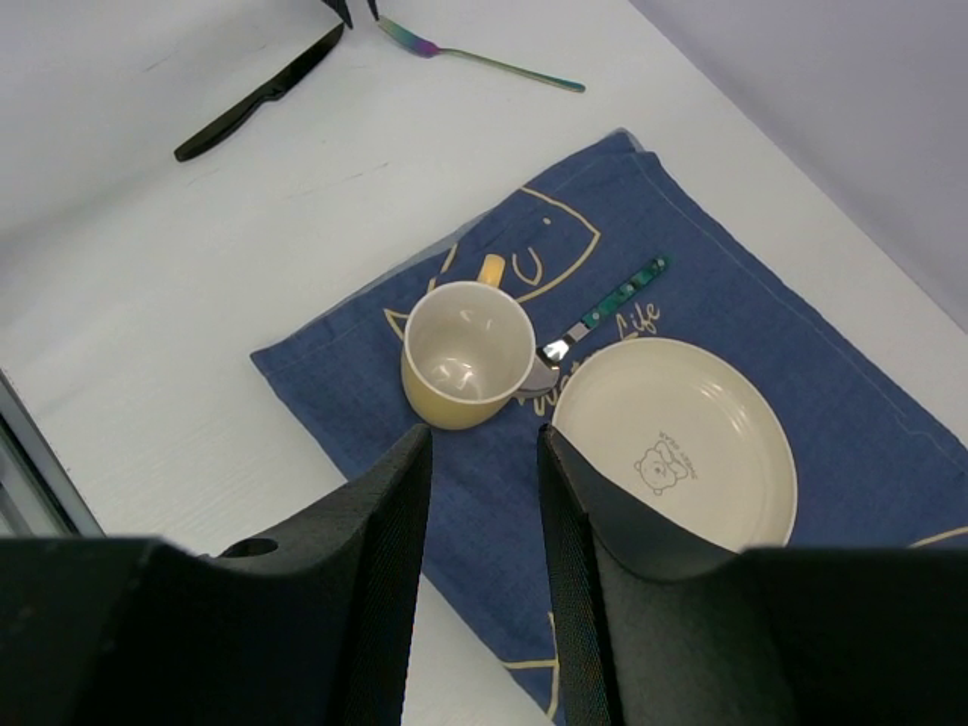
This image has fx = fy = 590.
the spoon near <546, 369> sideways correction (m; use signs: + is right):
+0.04
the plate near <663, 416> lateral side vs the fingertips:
right
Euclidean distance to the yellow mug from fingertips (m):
0.27
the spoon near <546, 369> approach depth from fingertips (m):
0.21
